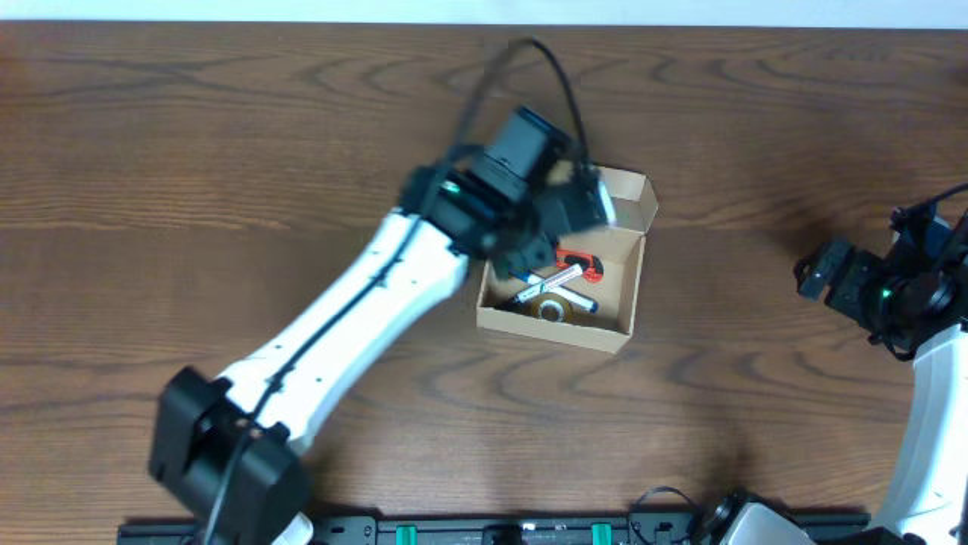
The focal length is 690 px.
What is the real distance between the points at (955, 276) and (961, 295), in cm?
3.5
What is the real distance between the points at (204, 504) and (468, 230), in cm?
25.1
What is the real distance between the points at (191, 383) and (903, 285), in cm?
60.3
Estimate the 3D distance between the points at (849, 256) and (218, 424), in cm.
59.6
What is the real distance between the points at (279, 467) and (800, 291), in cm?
54.5
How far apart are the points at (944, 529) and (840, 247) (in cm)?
34.1
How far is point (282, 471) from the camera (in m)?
0.397
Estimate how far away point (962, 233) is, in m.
0.586
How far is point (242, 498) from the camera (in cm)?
41.1
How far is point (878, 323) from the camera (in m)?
0.657
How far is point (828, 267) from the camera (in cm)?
69.5
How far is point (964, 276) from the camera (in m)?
0.518
